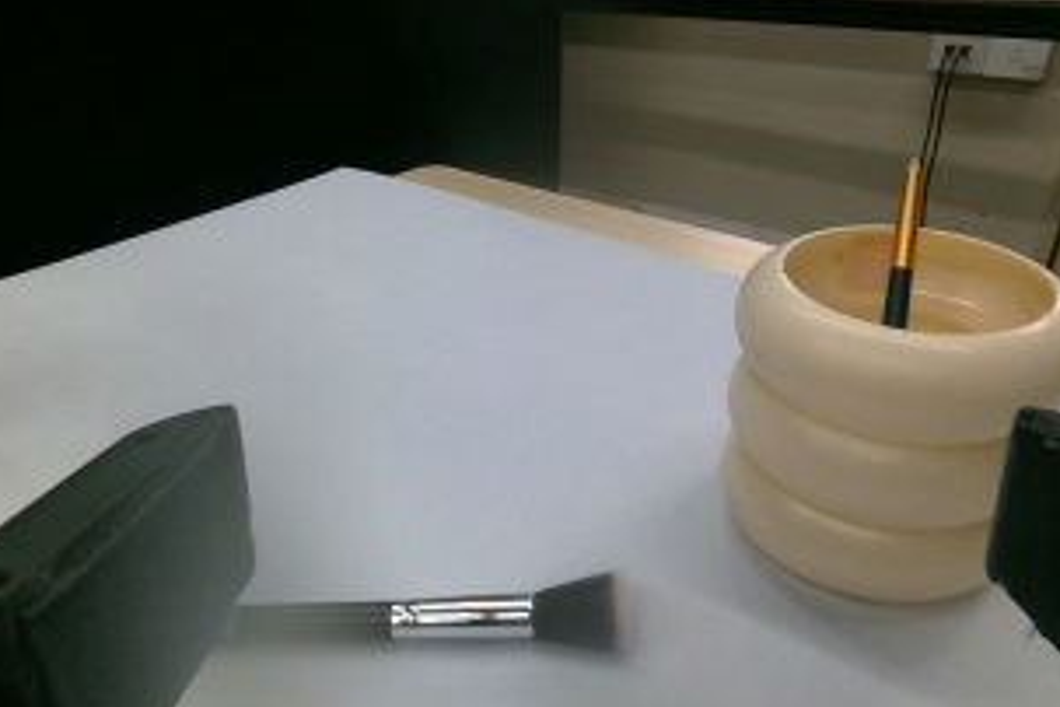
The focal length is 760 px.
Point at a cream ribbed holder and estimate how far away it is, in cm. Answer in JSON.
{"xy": [876, 407], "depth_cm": 20.9}
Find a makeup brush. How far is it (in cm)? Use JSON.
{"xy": [561, 614], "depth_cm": 24.0}
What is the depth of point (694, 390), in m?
0.36
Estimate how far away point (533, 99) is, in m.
1.41
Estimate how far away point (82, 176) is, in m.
0.88
